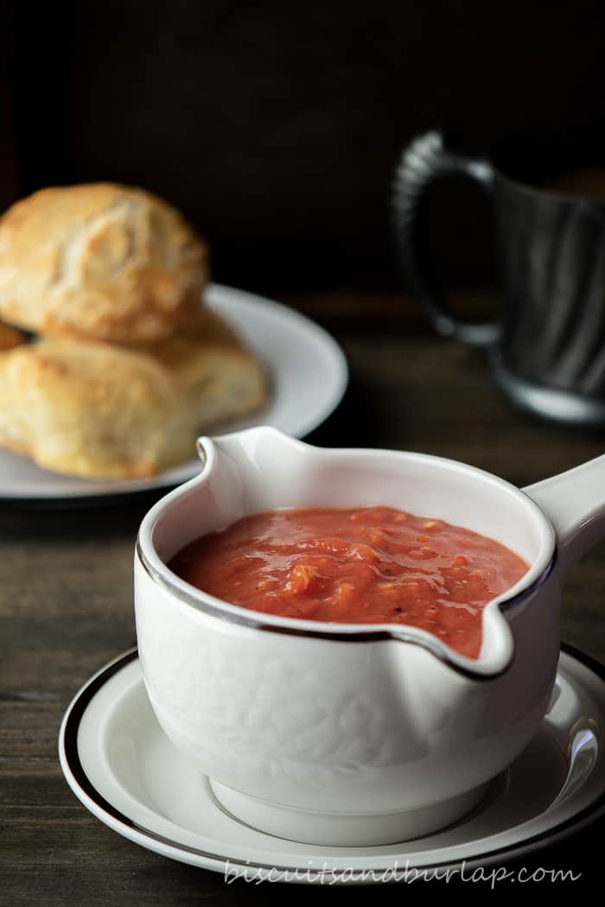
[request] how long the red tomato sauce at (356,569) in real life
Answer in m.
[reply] Best guess, 0.090 meters.
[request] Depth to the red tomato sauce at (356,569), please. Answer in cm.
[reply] It's about 47.8 centimeters away.
